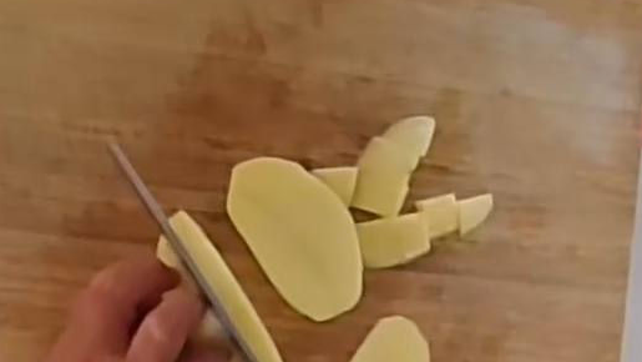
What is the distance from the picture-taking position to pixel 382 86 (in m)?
0.555

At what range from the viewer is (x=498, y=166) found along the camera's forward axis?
1.850 feet

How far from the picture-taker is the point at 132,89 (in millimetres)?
529

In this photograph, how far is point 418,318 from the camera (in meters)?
0.552

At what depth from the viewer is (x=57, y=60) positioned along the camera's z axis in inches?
20.56

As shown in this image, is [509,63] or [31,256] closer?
[31,256]

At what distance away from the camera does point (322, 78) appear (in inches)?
21.53

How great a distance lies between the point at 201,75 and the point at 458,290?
19.5cm

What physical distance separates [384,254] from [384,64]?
0.362 ft

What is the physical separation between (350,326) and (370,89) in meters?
0.138

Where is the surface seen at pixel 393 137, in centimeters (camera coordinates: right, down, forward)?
(4.1, -2.4, 54.2)

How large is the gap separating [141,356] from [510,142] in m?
0.255

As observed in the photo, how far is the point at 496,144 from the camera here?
563 millimetres

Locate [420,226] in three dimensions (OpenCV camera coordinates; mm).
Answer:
(57, 26, 541)

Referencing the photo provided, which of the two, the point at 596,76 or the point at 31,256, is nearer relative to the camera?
the point at 31,256

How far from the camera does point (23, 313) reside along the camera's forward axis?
0.510 m

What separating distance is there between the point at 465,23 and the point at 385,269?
15.3 centimetres

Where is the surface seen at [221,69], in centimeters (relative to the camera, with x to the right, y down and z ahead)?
(-5.7, -6.3, 53.7)

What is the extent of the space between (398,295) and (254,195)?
10.6 cm

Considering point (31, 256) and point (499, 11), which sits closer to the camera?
point (31, 256)

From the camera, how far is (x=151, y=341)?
0.438m
